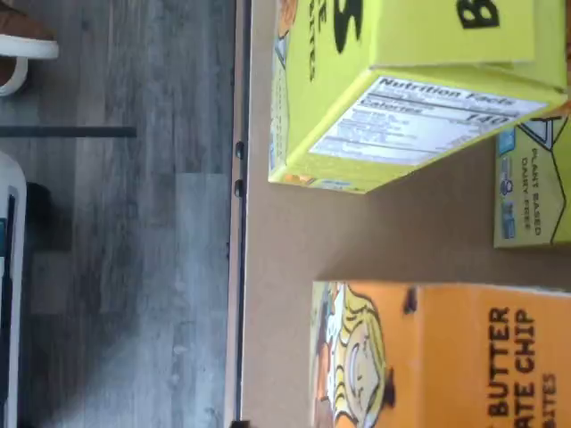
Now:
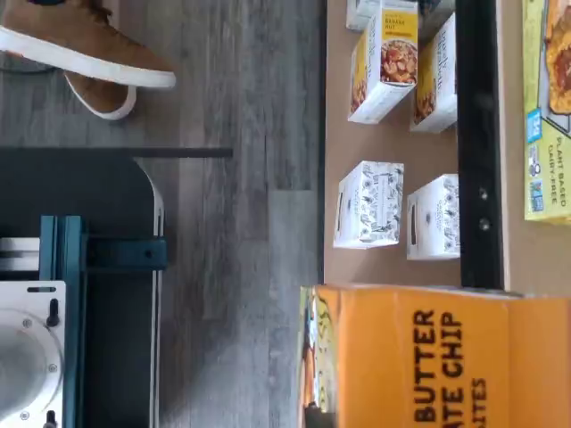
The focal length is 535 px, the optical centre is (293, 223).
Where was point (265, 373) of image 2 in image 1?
[168, 370]
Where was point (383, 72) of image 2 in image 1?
hidden
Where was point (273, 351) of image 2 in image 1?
[177, 347]
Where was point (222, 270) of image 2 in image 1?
[122, 259]
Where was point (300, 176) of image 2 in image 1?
[211, 158]
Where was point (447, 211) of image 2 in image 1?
hidden
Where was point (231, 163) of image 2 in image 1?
[135, 143]
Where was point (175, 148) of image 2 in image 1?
[72, 127]
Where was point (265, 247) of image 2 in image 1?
[171, 234]
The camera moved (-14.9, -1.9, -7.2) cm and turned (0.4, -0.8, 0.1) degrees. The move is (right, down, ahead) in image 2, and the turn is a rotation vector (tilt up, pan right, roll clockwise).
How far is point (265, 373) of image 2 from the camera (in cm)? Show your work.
Match in image 1: (168, 370)
Lens distortion: small
With the camera's turn undone = (168, 370) rotated by (-0.4, 0.8, -0.1) degrees = (176, 374)
Disparity in x = 176 - 265 = -89 px
Pixels from centre = 176 - 293 = -117 px
Depth = (focal length * move right - pixels from centre * move ahead) / disparity = (535 * (-14.9) - (-117) * (-7.2)) / (-89) = (-7971.5 - 842.4) / (-89) = -8813.9 / (-89) = 99.0 cm
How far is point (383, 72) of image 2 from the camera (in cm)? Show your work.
Match in image 1: hidden, so can't triangulate
Depth by eye ~ 80.7 cm
